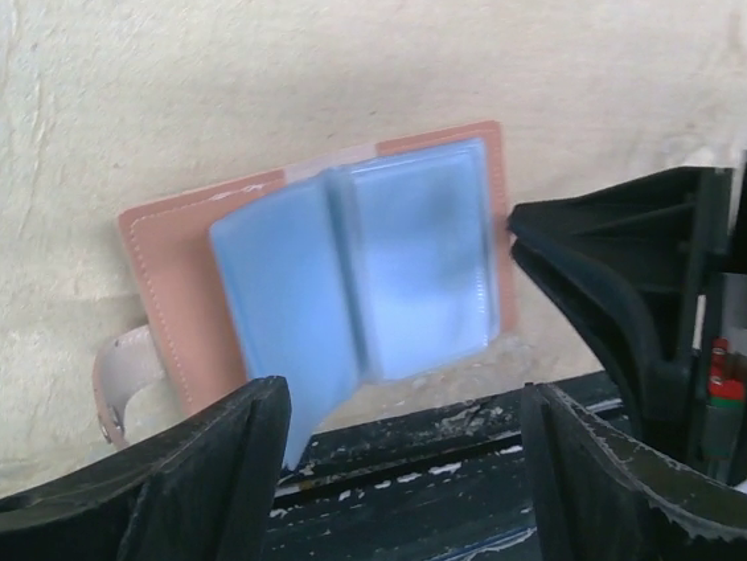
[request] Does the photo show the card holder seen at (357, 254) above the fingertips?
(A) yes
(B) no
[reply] A
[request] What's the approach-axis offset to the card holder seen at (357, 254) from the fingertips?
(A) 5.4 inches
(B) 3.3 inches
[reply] B
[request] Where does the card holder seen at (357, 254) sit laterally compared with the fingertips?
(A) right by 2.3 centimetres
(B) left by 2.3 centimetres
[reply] B
